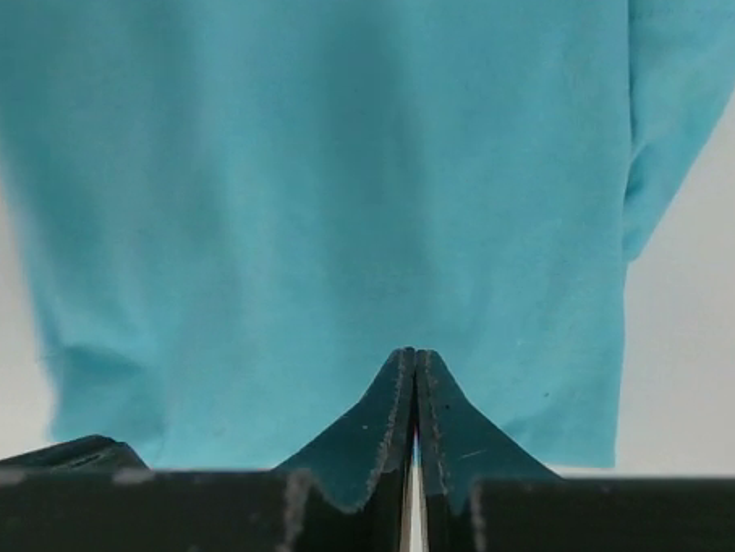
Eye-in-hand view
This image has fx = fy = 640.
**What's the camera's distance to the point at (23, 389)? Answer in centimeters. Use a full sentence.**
The depth of the point at (23, 389) is 25.9 centimeters.

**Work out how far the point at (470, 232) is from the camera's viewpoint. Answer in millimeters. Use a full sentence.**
Seen from the camera, the point at (470, 232) lies at a depth of 201 millimeters.

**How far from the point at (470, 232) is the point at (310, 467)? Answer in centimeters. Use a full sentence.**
As the crow flies, the point at (310, 467) to the point at (470, 232) is 13.2 centimeters.

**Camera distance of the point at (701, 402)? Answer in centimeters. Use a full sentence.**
The distance from the camera to the point at (701, 402) is 21.8 centimeters.

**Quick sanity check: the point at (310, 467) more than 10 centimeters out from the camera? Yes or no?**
no

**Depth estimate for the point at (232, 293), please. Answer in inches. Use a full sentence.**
From the viewpoint of this photo, the point at (232, 293) is 8.7 inches away.

